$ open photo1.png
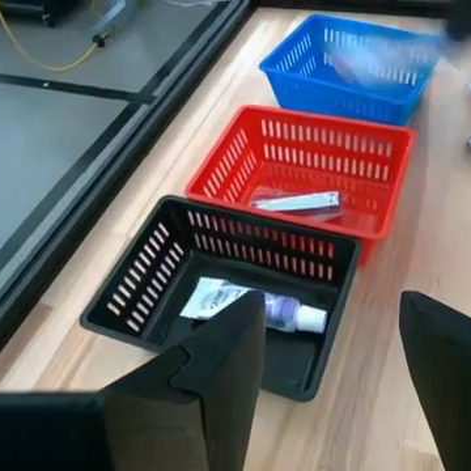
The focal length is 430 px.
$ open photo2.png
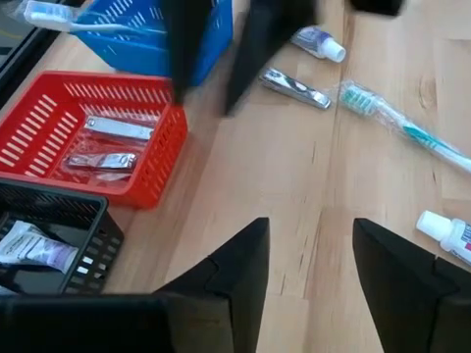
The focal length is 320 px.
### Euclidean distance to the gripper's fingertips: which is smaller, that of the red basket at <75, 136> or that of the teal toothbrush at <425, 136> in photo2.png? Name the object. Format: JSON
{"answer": "teal toothbrush"}

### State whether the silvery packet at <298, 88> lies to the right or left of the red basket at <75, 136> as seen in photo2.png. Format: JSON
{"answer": "right"}

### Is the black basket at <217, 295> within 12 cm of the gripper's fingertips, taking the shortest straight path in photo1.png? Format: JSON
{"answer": false}

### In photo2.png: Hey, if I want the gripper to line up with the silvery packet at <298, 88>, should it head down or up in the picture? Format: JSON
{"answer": "up"}

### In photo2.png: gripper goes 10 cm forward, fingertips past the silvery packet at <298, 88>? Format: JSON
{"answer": false}

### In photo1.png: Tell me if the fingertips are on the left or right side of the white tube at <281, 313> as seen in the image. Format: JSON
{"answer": "right"}

